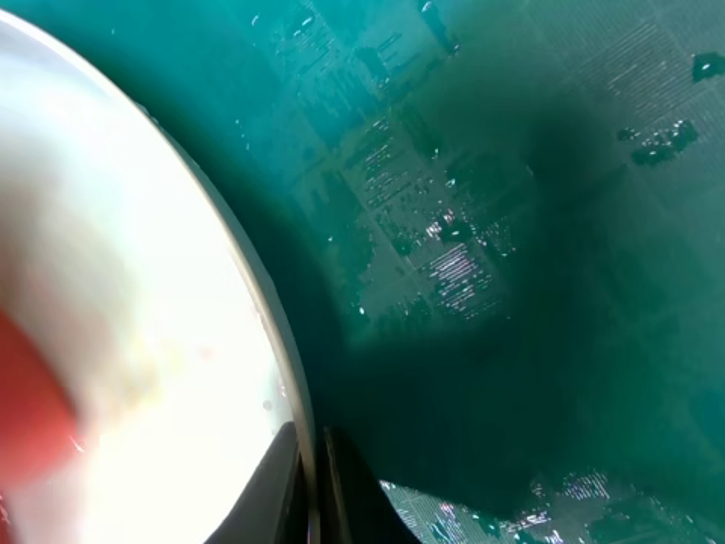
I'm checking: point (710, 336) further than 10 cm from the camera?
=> no
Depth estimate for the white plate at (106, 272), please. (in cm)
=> 10.3 cm from the camera.
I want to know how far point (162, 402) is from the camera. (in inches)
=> 4.2 in.
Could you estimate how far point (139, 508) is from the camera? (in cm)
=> About 11.3 cm from the camera.
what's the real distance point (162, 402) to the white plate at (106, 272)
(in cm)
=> About 3.2 cm, straight-line.
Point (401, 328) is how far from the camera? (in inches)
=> About 3.5 in from the camera.
